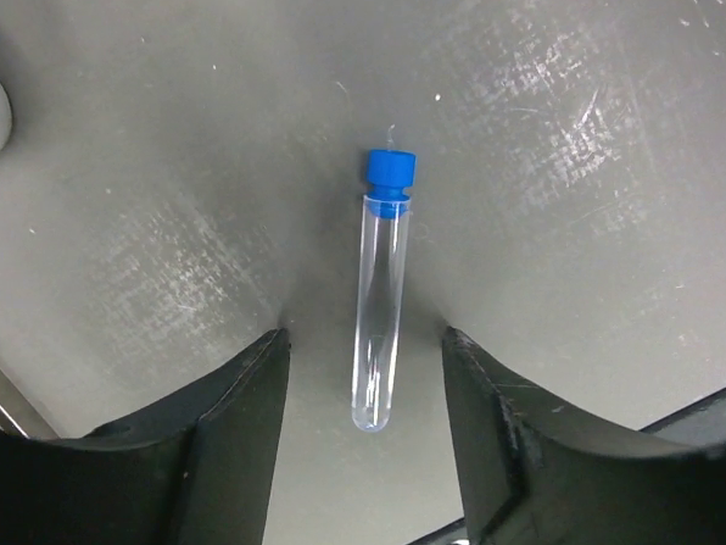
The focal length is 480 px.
<question>So how far away from us is the surface at <486, 523> in this picture?</question>
<answer>9.4 cm</answer>
<question>If you measured straight from the surface at <451, 304> to the surface at <23, 190> with a ruler, what would you get?</question>
<answer>13.2 cm</answer>
<question>how far is it the surface at <635, 95> to the surface at <14, 284></question>
<answer>19.1 cm</answer>
<question>What's the straight distance from the surface at <704, 217> over to the surface at <486, 523>?</question>
<answer>11.0 cm</answer>
<question>Report the depth value at the surface at <23, 190>.</question>
<answer>13.8 cm</answer>
<question>How far off is the surface at <704, 217> from whoever took this picture?</question>
<answer>13.9 cm</answer>
<question>Find the depth of the surface at <193, 265>.</question>
<answer>14.5 cm</answer>
